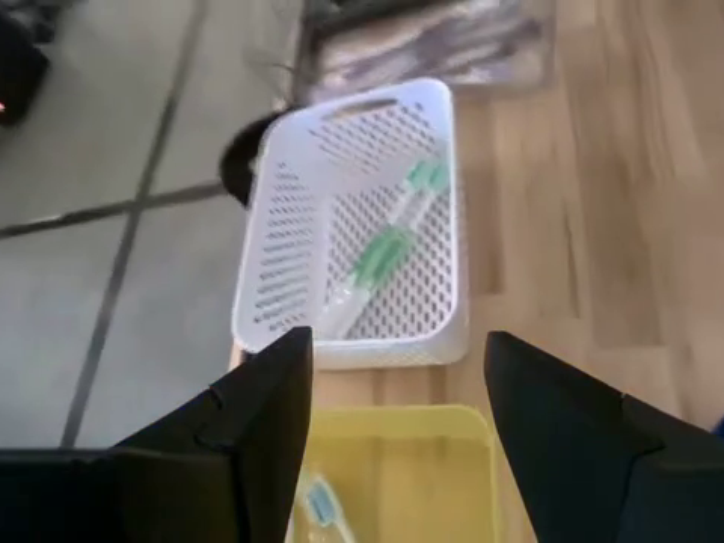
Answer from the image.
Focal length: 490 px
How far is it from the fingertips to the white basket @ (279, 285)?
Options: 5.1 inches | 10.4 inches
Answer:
10.4 inches
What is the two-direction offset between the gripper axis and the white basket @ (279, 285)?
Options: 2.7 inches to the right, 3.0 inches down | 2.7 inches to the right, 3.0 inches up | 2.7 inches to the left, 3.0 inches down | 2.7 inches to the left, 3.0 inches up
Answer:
2.7 inches to the left, 3.0 inches down
